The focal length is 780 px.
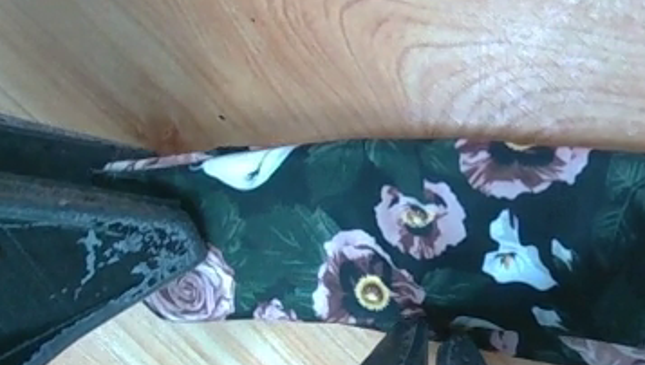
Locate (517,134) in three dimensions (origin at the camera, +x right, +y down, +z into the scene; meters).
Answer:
(0.033, -0.008, 0.129)

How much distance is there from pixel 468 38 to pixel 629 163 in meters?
0.04

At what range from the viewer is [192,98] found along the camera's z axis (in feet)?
0.55

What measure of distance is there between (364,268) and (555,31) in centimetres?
5.3

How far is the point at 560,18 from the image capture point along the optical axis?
0.12 m

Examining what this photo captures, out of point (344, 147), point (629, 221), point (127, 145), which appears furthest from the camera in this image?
point (127, 145)

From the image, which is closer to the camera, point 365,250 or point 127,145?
point 365,250

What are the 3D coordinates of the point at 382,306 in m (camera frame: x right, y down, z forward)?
(0.011, 0.023, 0.142)

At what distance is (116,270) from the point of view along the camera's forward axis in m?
0.15

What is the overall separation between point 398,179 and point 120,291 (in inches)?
2.27

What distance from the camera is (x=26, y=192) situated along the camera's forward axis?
13.3 centimetres

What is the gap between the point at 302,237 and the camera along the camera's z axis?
146 mm

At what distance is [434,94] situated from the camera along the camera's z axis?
136 millimetres

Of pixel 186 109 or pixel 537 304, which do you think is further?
pixel 186 109

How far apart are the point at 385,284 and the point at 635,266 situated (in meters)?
0.05

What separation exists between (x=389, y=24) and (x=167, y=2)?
50mm

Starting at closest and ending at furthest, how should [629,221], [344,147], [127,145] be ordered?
[629,221] < [344,147] < [127,145]

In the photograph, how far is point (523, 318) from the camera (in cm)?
12.7

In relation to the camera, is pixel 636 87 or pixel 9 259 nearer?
pixel 636 87

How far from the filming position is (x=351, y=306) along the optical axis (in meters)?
0.15

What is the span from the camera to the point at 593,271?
0.12 metres

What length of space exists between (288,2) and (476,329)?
6.9 cm

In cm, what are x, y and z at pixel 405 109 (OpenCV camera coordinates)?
(1.5, -1.3, 14.0)
